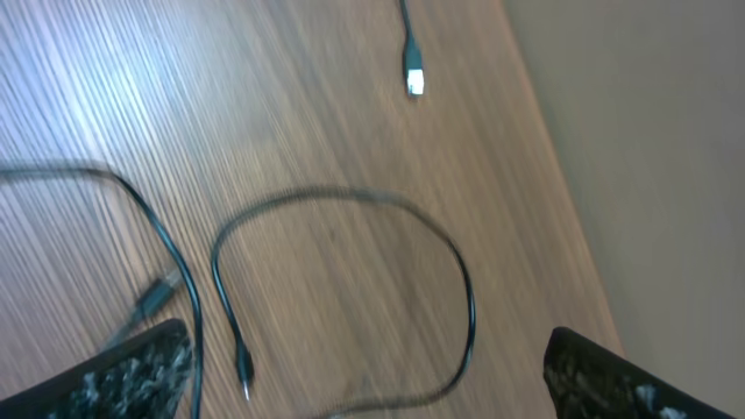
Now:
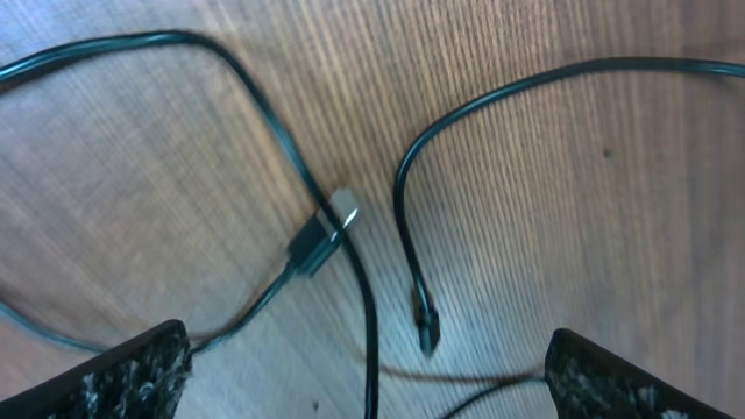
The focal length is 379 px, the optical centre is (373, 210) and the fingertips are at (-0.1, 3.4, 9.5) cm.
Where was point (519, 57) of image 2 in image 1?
[273, 185]
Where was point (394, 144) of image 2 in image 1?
[210, 233]
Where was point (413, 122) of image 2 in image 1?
[221, 220]
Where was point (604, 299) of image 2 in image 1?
[364, 336]
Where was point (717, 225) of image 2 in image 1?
[406, 278]
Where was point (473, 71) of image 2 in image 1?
[249, 190]
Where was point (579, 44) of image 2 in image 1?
[298, 178]
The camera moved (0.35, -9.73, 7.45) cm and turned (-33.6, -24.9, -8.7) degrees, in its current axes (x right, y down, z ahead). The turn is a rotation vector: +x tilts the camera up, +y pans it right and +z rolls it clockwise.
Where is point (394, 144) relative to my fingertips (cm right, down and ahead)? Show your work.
Same point in image 1: (210, 233)
Lens distortion: small
Without the rotation = (210, 233) rotated by (33.6, 24.9, 8.7) degrees = (393, -19)
Shift in y = -19 - 144 = -163 px
Pixels from centre = -19 - 210 = -229 px
Depth = (focal length × move down - pixels from centre × move ahead) / shift = (379 × (-9.73) - (-229) × 7.45) / (-163) = (-3687.67 - (-1706.05)) / (-163) = -1981.62 / (-163) = 12.2 cm
Right of the camera = (x - centre x) × depth / focal length = (394 - 373) × 12.2 / 379 = 0.7 cm
Down from the camera = (y - centre y) × depth / focal length = (144 - 210) × 12.2 / 379 = -2.1 cm
Offset = (right, down, depth) - fingertips = (0.7, -2.1, 12.2) - (-0.1, 3.4, 9.5) = (0.8, -5.5, 2.7) cm
If I closed now, would that point be between the fingertips? no
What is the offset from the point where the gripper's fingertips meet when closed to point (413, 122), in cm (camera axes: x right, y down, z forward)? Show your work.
Same point in image 1: (221, 220)
Lens distortion: small
Without the rotation = (221, 220) rotated by (33.6, 24.9, 8.7) degrees = (405, -36)
Shift in y = -36 - 122 = -158 px
Pixels from centre = -36 - 210 = -246 px
Depth = (focal length × move down - pixels from centre × move ahead) / shift = (379 × (-9.73) - (-246) × 7.45) / (-158) = (-3687.67 - (-1832.7)) / (-158) = -1854.97 / (-158) = 11.7 cm
Right of the camera = (x - centre x) × depth / focal length = (413 - 373) × 11.7 / 379 = 1.2 cm
Down from the camera = (y - centre y) × depth / focal length = (122 - 210) × 11.7 / 379 = -2.7 cm
Offset = (right, down, depth) - fingertips = (1.2, -2.7, 11.7) - (-0.1, 3.4, 9.5) = (1.3, -6.1, 2.2) cm
If I closed now, would that point be between the fingertips? no
